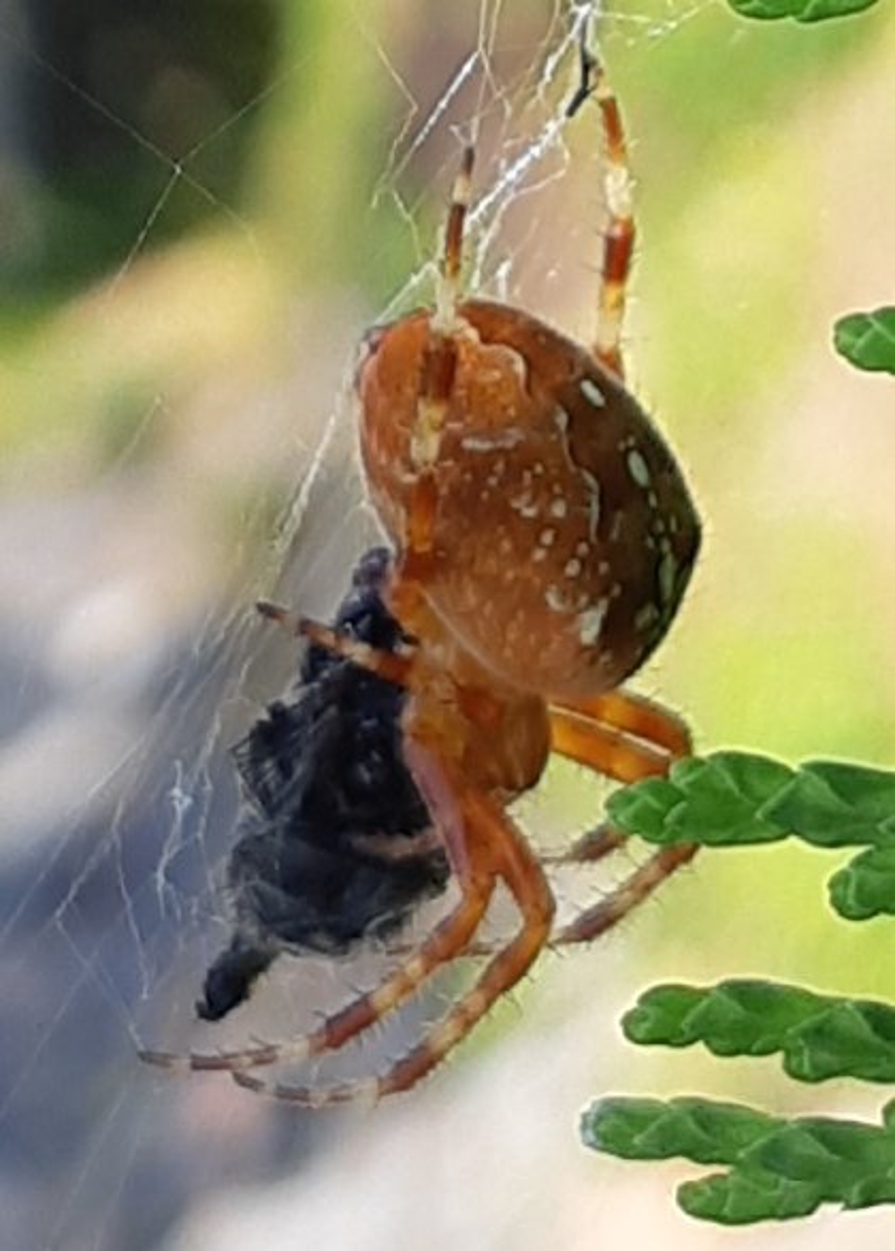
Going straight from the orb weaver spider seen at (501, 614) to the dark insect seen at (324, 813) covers 0.7 centimetres.
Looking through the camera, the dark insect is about 9.4 centimetres away.
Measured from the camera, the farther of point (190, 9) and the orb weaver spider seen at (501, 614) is point (190, 9).
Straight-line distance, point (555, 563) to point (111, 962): 4.1 centimetres.
